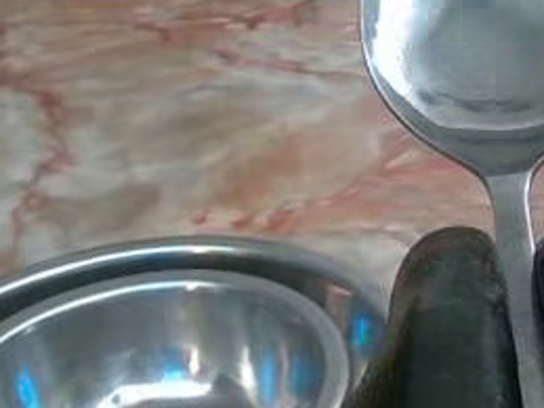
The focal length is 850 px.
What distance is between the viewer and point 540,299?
0.279 feet

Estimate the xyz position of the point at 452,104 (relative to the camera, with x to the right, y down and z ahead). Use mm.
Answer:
(27, -15, 125)

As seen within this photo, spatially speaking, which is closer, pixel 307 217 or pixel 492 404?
pixel 492 404

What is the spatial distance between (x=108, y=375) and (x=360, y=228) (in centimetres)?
17.0

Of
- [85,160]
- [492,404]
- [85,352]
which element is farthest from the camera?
[85,160]

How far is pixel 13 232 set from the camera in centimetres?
45.7

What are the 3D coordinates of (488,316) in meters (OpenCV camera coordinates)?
(0.019, 0.010, 0.074)

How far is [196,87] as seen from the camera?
664 mm

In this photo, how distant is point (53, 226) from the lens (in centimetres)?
46.0

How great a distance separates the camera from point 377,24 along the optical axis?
0.130 m

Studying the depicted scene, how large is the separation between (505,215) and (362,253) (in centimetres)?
29.0

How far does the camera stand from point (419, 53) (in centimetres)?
12.8

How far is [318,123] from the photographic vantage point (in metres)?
0.570

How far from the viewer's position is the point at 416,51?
0.128 meters

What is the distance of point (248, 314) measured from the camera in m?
0.290

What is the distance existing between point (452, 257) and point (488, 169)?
37 mm

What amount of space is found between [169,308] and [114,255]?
0.032 meters

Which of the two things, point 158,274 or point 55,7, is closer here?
point 158,274

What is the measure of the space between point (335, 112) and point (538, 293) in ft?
1.653

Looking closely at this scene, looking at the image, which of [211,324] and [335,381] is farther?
[211,324]

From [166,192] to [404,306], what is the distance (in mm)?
414

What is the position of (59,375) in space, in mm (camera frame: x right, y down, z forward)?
(-66, 55, 286)

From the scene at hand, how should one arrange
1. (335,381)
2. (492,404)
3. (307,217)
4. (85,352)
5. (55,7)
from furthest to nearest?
(55,7) → (307,217) → (85,352) → (335,381) → (492,404)
